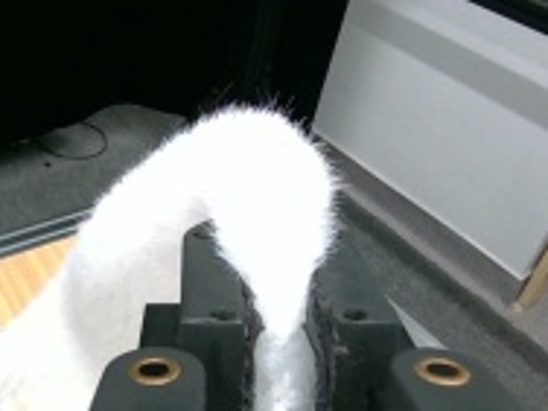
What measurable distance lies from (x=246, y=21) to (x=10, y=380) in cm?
130.3

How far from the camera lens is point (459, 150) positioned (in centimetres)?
151.6

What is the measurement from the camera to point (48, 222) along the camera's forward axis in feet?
4.89

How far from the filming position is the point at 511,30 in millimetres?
1340

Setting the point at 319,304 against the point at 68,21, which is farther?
the point at 68,21

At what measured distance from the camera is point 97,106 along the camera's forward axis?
1.69 m

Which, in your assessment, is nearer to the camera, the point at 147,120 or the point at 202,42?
the point at 202,42

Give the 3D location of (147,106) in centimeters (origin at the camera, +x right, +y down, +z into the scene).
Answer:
(-36.7, -28.5, 180.7)

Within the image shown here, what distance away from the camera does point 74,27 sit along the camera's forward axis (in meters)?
1.49

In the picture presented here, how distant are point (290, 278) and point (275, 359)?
0.046ft

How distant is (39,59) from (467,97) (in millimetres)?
996

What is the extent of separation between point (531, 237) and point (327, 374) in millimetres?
1475

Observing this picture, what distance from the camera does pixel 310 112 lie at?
1.49 metres

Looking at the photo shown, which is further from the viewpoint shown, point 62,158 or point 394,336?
point 62,158

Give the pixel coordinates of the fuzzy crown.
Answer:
(278, 217)

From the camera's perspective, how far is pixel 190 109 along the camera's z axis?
6.246 ft

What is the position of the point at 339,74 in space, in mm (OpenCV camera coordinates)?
(168, -346, 1719)

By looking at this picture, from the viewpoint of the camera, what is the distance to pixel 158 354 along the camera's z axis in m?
0.07
